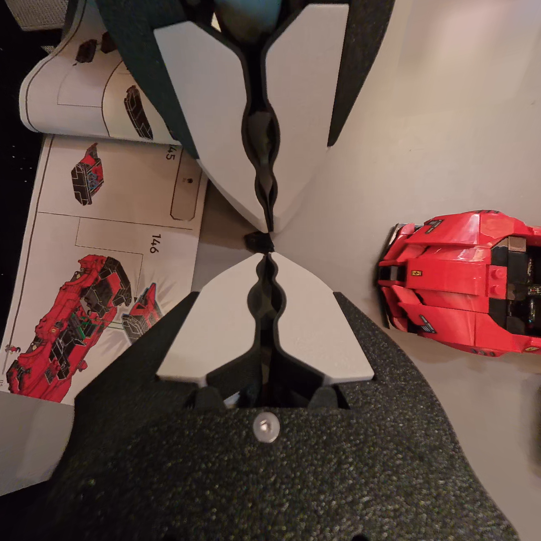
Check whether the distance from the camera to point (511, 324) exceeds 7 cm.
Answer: Yes.
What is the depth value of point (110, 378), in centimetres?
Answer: 6.3 cm.
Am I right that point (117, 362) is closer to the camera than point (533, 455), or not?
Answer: Yes.
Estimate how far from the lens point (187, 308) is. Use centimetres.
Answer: 8.7 cm.
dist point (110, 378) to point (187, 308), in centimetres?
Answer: 3.1 cm.
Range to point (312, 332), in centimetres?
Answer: 7.7 cm.
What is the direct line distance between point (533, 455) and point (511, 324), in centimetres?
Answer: 7.9 cm.
